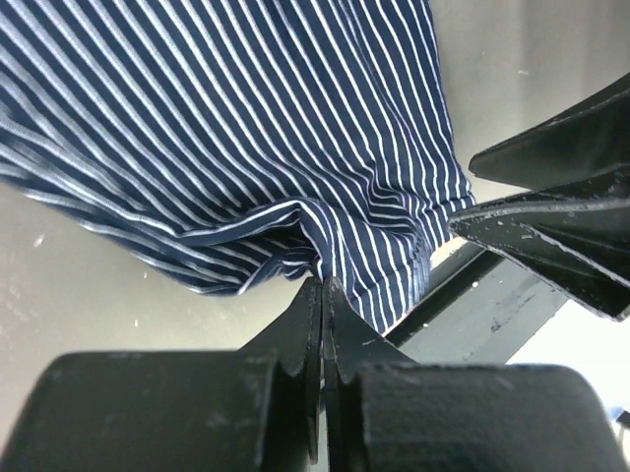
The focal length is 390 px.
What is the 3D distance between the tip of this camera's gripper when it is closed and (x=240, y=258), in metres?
0.040

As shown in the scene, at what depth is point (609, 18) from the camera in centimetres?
27.4

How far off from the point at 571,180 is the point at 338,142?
0.116 metres

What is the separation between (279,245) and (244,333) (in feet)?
0.198

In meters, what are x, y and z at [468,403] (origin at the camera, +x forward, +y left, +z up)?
(0.031, -0.012, -0.014)

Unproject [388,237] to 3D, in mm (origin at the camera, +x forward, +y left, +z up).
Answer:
(170, -30, 0)

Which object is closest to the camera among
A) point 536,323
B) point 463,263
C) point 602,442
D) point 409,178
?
point 602,442

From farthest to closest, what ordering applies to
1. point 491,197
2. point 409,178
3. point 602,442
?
point 491,197 > point 409,178 > point 602,442

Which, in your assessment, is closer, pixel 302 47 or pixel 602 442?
pixel 602 442

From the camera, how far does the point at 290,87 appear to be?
0.162m

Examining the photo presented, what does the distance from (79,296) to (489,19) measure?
251 mm

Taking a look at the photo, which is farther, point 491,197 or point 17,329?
point 491,197

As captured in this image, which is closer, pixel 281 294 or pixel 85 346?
pixel 85 346

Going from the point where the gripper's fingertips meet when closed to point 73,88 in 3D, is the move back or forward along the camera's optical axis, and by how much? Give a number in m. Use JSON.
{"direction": "back", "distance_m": 0.025}

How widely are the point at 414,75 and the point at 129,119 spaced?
0.135 meters

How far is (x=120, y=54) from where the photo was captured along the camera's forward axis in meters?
0.128

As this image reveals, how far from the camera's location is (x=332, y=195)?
17.8cm

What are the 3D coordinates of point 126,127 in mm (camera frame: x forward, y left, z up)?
(135, 69, 39)

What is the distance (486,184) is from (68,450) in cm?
27.3

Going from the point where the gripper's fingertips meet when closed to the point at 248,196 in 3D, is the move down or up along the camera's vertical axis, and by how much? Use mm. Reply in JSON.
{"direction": "up", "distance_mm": 36}

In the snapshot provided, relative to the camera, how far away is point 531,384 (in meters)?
0.032

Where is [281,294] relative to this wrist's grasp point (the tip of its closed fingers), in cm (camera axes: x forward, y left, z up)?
(5.5, 2.2, -1.2)

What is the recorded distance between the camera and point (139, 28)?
12.8cm

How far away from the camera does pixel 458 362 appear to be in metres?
0.034

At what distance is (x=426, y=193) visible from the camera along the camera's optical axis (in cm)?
21.4

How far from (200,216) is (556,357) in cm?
43.8

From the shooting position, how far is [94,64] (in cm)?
12.5
